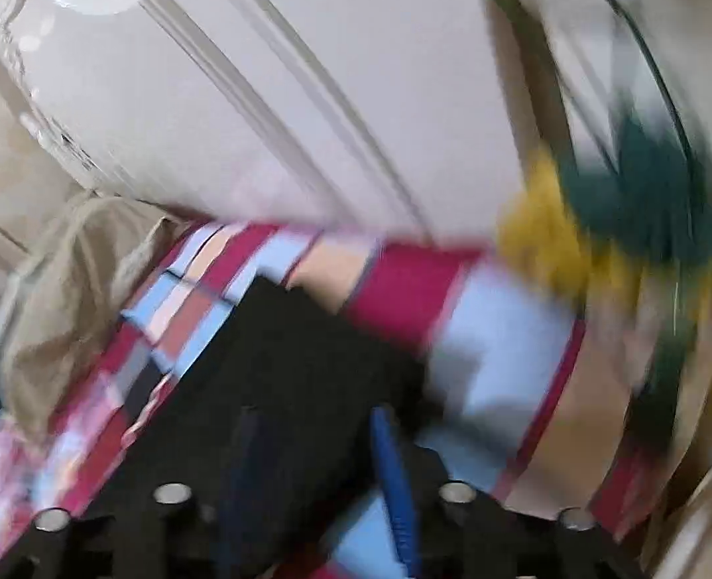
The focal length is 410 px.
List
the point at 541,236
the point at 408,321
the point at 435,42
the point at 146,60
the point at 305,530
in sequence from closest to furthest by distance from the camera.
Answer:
the point at 541,236
the point at 435,42
the point at 305,530
the point at 408,321
the point at 146,60

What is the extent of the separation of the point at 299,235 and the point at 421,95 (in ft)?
0.540

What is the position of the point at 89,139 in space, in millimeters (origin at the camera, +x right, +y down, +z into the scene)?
(-441, -263, 547)

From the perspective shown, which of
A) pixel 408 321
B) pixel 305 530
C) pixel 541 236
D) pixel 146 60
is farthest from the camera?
pixel 146 60

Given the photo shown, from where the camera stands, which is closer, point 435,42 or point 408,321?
point 435,42

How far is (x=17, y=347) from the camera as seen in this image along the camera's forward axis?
401 millimetres

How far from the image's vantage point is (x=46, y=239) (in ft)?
2.612

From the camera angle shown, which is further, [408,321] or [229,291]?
[229,291]

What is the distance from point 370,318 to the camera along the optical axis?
20.3 cm

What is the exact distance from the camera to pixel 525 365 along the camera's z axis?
5.61 inches

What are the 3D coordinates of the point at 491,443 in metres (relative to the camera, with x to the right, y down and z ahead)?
(0.049, 0.054, 0.132)

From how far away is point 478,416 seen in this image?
0.463 feet

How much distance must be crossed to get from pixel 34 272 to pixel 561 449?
1056 mm

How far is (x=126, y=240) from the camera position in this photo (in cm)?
44.1

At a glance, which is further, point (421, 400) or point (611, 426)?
point (421, 400)

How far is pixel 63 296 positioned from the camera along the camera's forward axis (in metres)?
0.417

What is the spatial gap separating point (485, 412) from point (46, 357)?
51.9 cm

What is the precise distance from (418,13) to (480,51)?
25 millimetres

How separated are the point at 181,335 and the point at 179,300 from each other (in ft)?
0.202

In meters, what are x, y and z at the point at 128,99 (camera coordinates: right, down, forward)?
(-0.209, -0.184, 0.311)

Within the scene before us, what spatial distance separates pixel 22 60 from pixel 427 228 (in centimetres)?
64.6

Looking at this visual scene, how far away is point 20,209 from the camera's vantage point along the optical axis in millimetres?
1212

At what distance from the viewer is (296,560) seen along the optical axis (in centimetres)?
14.1
